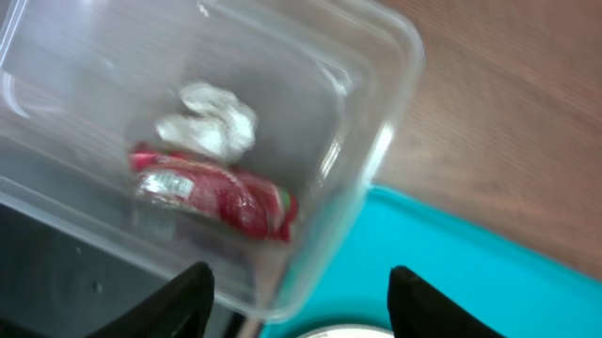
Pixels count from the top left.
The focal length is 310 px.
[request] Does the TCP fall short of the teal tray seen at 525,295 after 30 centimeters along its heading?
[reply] no
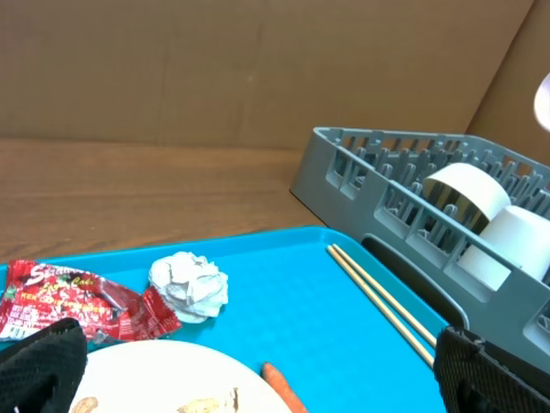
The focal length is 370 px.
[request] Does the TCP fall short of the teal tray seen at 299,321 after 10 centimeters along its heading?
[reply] yes
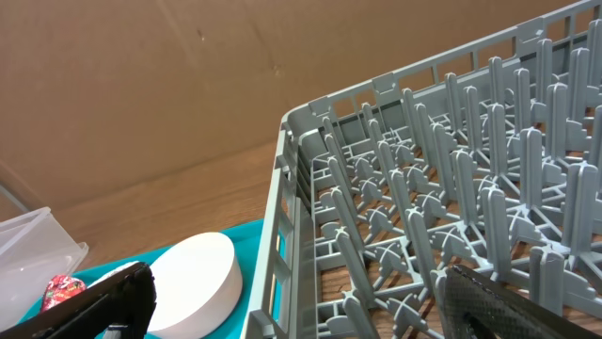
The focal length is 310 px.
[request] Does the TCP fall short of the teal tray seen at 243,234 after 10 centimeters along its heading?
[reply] yes
